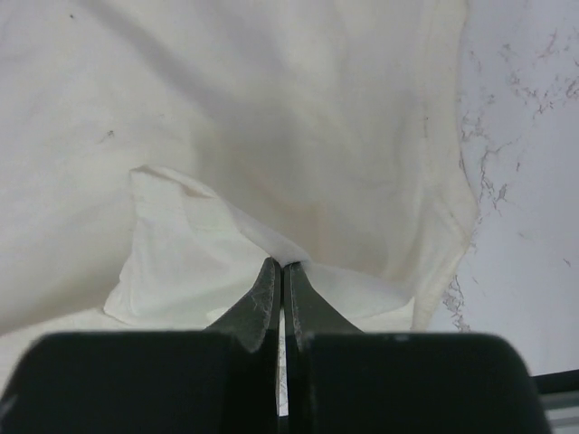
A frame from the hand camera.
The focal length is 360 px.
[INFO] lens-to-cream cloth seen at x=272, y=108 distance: 25 centimeters.
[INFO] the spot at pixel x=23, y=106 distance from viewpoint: 25 centimeters.
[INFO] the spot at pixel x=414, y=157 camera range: 26 centimeters.
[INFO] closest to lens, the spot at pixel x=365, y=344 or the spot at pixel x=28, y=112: The spot at pixel x=365, y=344.
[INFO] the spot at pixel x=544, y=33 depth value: 24 centimeters.
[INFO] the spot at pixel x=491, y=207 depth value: 27 centimeters.
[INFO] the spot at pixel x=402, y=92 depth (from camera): 25 centimeters.
